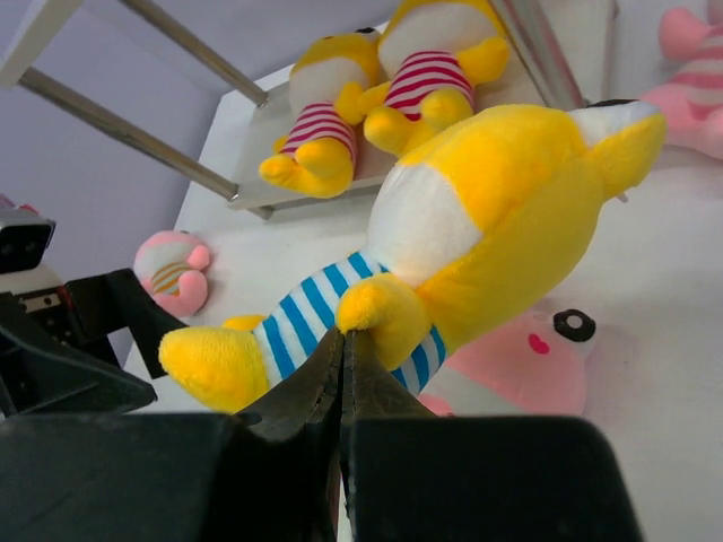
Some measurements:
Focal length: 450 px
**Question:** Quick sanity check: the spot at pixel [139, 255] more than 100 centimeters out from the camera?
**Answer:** no

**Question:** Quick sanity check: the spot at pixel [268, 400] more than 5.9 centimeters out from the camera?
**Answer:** yes

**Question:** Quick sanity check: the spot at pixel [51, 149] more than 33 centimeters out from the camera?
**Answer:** yes

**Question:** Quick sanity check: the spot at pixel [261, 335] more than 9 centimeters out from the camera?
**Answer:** yes

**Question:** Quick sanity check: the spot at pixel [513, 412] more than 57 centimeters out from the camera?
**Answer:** no

